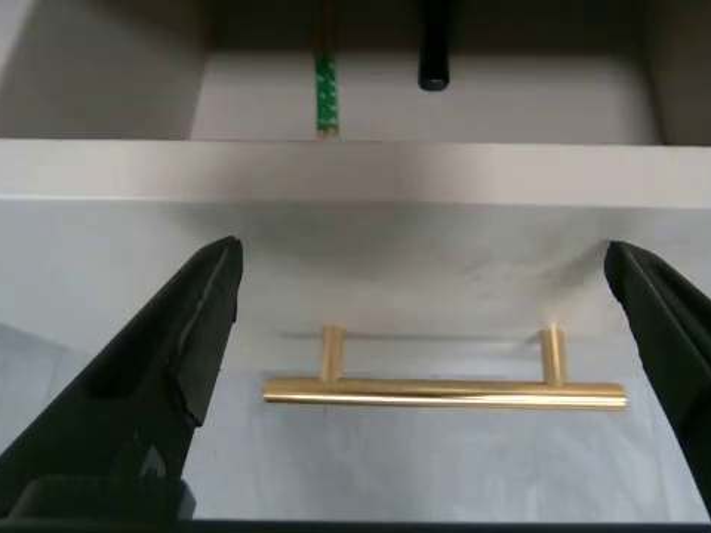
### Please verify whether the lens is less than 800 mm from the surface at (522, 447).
yes

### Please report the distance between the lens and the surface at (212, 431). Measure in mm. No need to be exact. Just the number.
665

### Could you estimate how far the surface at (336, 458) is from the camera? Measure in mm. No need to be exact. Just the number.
636

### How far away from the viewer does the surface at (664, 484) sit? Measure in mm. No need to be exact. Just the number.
581

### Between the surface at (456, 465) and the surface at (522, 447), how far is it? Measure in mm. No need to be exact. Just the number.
88

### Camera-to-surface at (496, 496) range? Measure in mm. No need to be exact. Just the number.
598

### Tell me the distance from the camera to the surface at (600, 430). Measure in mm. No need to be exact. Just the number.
611

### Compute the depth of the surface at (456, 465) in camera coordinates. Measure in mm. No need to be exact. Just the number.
616

